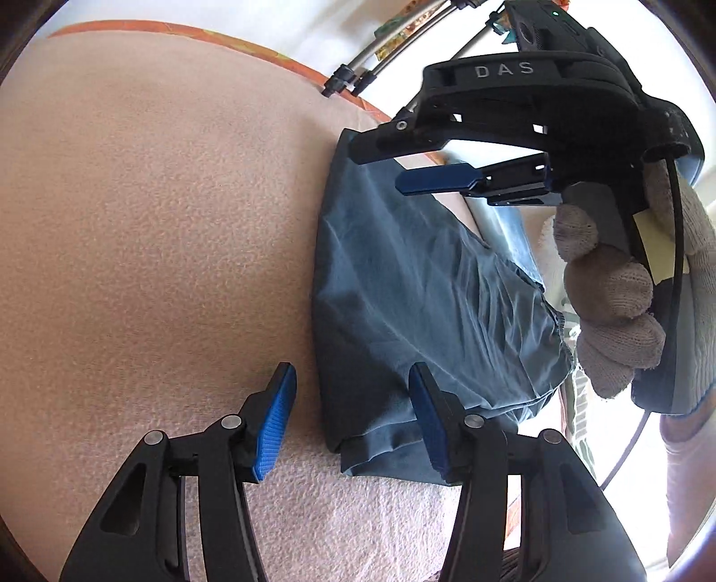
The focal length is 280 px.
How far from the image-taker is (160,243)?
116 millimetres

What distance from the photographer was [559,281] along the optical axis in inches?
22.48

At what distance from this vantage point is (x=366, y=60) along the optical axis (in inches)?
12.14

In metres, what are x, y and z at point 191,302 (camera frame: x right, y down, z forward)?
(-0.079, 0.002, 0.118)

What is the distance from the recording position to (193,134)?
0.493 feet

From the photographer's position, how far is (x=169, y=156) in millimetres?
133

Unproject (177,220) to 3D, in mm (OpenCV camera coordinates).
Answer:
(-97, -43, 126)

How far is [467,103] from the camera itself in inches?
3.41

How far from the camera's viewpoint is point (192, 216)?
13.3cm

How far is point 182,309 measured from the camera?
114 mm

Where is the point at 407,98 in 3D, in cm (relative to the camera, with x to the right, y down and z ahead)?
(10.0, -36.8, 40.6)

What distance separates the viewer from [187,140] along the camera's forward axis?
145 millimetres
